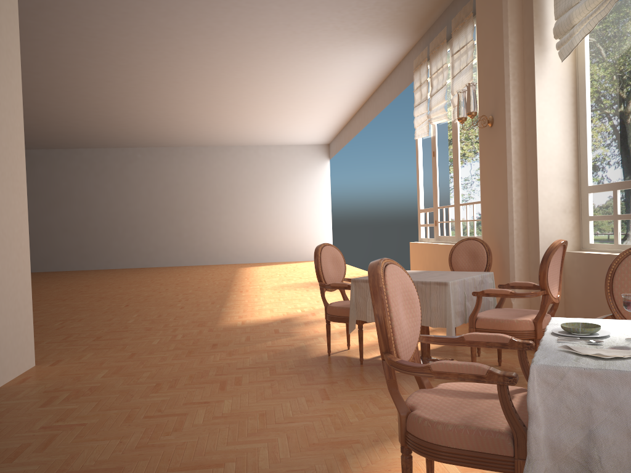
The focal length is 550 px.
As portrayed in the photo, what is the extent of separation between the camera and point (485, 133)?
16.3ft

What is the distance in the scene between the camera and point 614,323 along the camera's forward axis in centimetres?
193

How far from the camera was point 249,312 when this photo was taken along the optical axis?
7.14 meters

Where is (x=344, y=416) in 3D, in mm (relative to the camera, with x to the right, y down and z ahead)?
(163, 966, 3041)

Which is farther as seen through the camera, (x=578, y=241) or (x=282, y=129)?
(x=282, y=129)

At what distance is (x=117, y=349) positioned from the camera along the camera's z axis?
5.08 m

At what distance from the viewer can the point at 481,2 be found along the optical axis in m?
4.94

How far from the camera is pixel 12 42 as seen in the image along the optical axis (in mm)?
4337

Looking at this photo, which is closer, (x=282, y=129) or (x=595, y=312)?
(x=595, y=312)

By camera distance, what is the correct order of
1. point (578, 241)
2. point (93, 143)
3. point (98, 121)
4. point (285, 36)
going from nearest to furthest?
point (578, 241) → point (285, 36) → point (98, 121) → point (93, 143)

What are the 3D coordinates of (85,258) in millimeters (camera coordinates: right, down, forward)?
(-7591, 502, 18022)

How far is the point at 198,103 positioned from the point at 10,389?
9499 millimetres

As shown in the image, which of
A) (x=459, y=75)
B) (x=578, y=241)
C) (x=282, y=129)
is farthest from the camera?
(x=282, y=129)

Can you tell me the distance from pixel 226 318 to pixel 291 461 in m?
4.38

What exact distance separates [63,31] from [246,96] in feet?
15.0

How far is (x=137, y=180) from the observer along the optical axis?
1815 centimetres

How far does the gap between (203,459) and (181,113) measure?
11.8 m

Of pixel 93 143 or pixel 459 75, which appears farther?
pixel 93 143

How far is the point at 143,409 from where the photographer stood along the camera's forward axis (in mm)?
3285

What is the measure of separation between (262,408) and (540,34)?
3.56 meters

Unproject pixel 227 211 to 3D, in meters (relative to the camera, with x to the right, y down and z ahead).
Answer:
(-3.00, -1.07, 18.51)

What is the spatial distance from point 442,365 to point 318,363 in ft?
8.87

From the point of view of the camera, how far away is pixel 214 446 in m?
2.68
